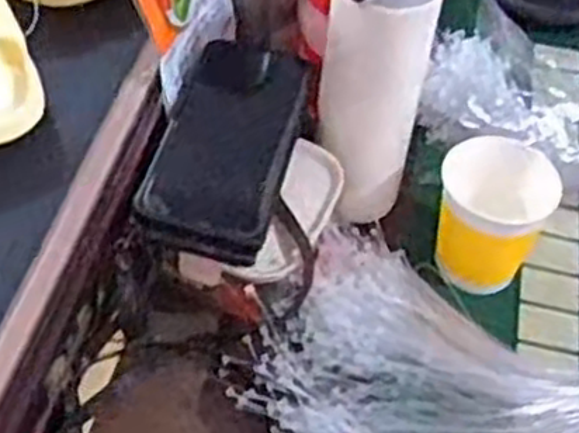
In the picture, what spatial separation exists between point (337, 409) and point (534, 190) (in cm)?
18.7

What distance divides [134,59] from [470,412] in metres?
0.29

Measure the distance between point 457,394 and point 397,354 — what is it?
41 millimetres

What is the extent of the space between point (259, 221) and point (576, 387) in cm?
21.5

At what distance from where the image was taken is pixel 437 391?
1.874 ft

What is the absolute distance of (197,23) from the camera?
63.6cm

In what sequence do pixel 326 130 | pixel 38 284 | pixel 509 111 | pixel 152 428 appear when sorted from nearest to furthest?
1. pixel 38 284
2. pixel 152 428
3. pixel 326 130
4. pixel 509 111

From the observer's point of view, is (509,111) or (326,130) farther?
(509,111)

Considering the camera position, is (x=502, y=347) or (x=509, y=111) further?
(x=509, y=111)

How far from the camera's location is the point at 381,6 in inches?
20.81

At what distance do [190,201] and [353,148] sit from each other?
4.45 inches

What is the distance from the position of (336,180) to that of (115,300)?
0.15m

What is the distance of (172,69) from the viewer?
59.9cm

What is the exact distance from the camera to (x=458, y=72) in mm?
714

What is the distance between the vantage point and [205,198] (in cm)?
55.6

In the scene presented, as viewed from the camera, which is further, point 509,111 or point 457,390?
point 509,111

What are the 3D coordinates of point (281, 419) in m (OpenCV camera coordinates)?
(-0.004, 0.112, 0.545)

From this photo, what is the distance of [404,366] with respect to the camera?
1.886 feet

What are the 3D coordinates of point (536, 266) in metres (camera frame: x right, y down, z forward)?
(0.165, 0.033, 0.650)

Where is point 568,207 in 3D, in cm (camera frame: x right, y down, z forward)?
(19.9, -0.7, 68.7)

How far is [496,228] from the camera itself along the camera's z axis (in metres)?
0.57

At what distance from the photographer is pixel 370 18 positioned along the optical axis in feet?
1.75

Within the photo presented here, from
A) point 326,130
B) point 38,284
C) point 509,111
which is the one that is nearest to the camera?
point 38,284
